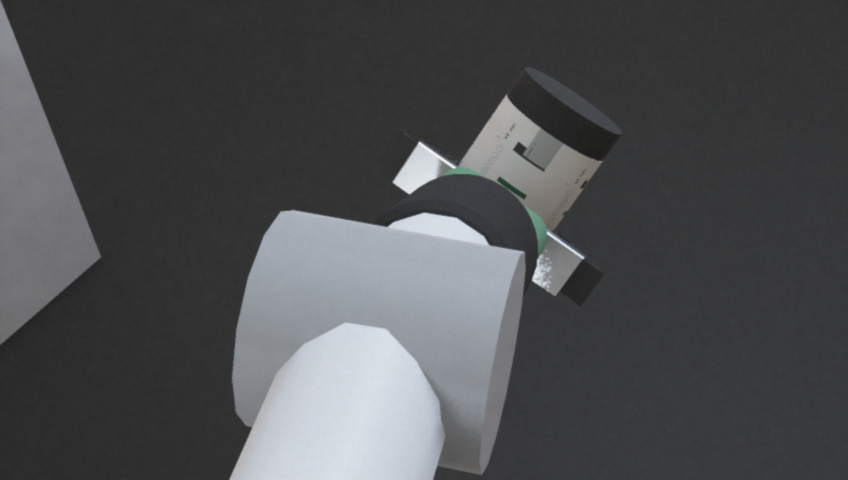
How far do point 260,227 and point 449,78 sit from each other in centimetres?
36.6

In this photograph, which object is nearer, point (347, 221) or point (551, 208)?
point (347, 221)

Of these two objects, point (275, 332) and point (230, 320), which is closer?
point (275, 332)

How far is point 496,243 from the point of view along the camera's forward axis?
0.450 meters

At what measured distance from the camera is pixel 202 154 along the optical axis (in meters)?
1.833

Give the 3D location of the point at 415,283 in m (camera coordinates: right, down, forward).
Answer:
(-0.002, 0.012, 0.363)

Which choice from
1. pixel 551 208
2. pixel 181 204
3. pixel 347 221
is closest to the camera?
pixel 347 221

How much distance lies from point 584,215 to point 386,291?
141.1 cm

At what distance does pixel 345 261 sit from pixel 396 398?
0.045 meters

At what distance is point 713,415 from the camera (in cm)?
157.3

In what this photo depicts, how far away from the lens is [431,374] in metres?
0.355

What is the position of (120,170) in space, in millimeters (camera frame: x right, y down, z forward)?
(-420, -96, 1820)

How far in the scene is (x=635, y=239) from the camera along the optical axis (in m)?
1.728

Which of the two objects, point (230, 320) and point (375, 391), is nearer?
point (375, 391)

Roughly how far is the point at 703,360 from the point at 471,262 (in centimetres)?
130.0

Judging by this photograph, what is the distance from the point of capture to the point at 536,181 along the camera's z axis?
594mm

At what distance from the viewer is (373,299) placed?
360mm

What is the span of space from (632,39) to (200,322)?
76.3 cm

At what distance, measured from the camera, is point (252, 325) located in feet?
1.190

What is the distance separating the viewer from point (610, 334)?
164.3 cm

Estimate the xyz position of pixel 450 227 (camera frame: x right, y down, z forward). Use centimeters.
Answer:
(0.9, -0.4, 43.7)

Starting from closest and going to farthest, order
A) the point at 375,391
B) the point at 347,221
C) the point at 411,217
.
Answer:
the point at 375,391 → the point at 347,221 → the point at 411,217

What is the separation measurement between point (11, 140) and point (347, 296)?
1.209m
